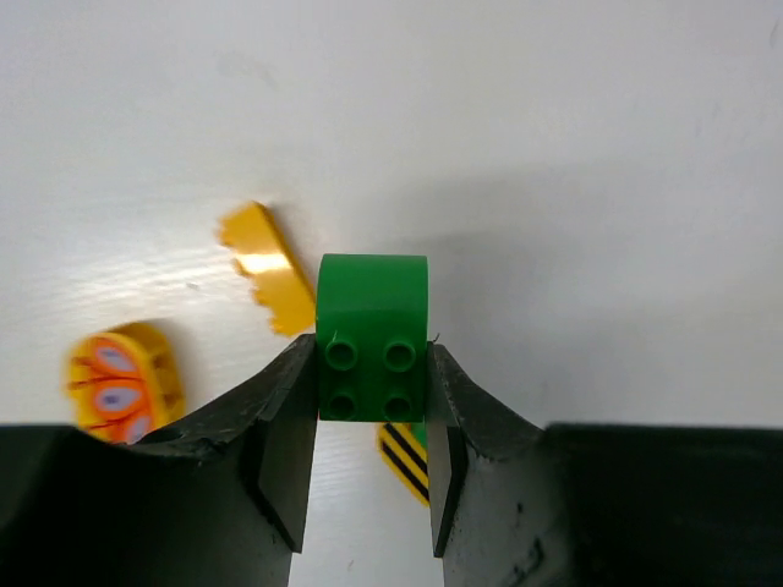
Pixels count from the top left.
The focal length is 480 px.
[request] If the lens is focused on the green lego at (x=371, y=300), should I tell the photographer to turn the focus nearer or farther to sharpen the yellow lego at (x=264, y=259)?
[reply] Farther.
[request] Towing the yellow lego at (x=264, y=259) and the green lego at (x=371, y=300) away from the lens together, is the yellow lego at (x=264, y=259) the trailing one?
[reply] No.
